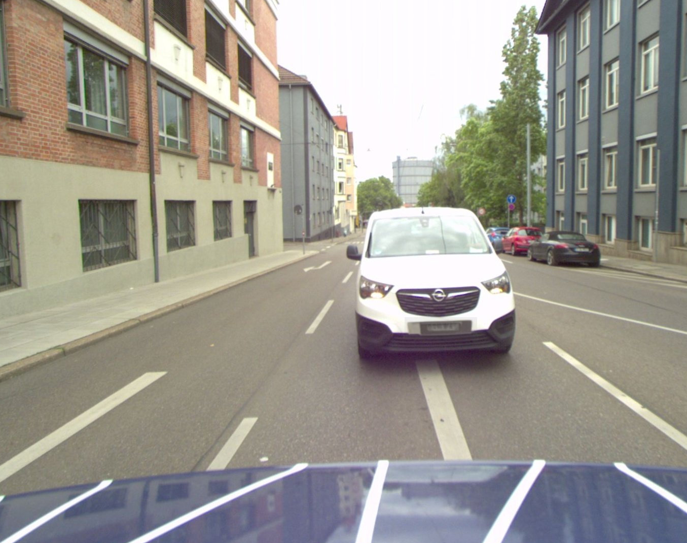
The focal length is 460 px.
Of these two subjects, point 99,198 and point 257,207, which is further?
point 257,207

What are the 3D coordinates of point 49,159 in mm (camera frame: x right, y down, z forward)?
(-5647, -2212, 9389)

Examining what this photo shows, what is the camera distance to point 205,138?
1692 centimetres

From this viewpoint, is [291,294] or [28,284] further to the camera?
[291,294]

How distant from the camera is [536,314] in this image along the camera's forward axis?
8.10 m

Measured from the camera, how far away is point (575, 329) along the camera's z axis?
22.8 feet

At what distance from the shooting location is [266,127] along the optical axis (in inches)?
992

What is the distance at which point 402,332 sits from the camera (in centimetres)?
462

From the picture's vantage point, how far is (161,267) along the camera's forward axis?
547 inches

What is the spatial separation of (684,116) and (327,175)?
1555 inches

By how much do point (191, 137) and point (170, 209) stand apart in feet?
9.77

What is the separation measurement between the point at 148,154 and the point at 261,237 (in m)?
11.8

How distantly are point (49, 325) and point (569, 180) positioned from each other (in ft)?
80.3

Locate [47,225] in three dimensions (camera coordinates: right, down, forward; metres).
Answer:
(-5.60, -0.93, 9.34)

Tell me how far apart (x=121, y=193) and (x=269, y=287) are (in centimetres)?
450

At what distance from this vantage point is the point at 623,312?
27.4 feet

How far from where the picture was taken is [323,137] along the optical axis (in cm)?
4761

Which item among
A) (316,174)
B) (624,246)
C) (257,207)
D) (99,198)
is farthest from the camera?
(316,174)

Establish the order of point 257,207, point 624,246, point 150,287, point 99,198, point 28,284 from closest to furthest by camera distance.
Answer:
point 28,284 < point 99,198 < point 150,287 < point 624,246 < point 257,207

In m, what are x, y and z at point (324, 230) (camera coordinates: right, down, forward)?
(-1.73, -4.47, 48.99)

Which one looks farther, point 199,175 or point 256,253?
point 256,253

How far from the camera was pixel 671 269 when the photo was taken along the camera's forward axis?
1505 cm

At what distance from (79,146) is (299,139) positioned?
3070cm
